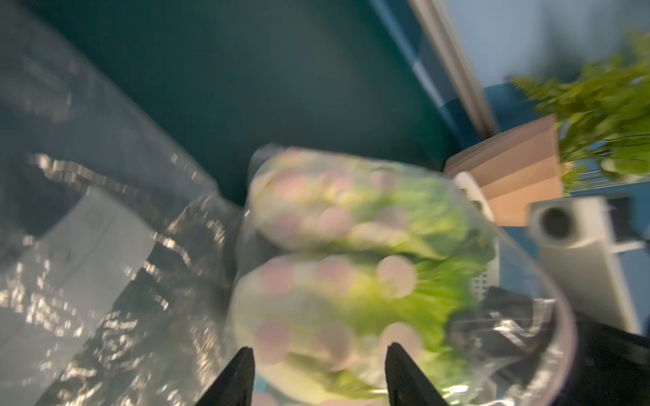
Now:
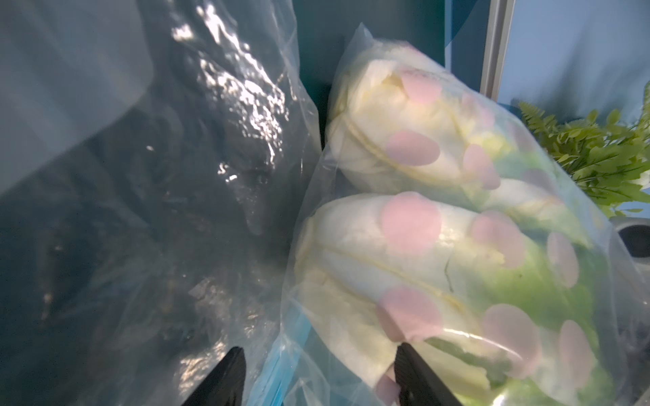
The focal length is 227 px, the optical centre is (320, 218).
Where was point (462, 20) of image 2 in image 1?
[418, 40]
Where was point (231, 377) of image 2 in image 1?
on the gripper
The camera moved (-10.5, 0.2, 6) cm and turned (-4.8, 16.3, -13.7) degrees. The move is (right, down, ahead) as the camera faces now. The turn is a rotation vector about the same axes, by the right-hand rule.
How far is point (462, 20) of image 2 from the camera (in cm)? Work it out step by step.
Same point in image 1: (418, 40)
Lens distortion: small, but non-square pixels can throw off triangulation
Depth by eye ≈ 37.3 cm
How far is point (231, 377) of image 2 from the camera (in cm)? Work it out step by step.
Same point in image 1: it moves with the camera, so can't triangulate
Depth by eye ≈ 7.3 cm
